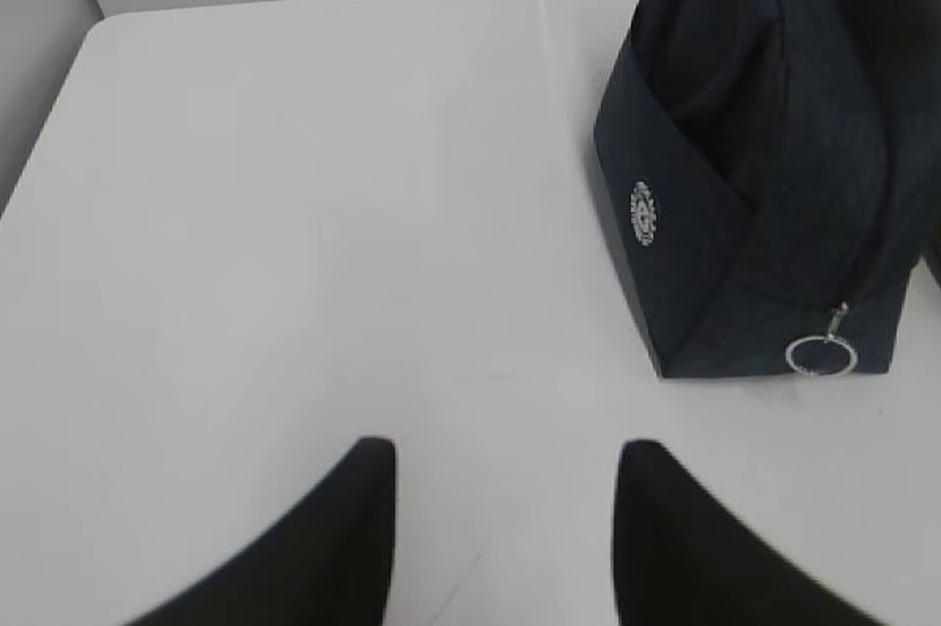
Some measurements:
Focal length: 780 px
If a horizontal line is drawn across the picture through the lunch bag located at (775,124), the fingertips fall below it.
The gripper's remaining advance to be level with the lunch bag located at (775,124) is 208mm.
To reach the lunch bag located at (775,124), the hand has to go right.
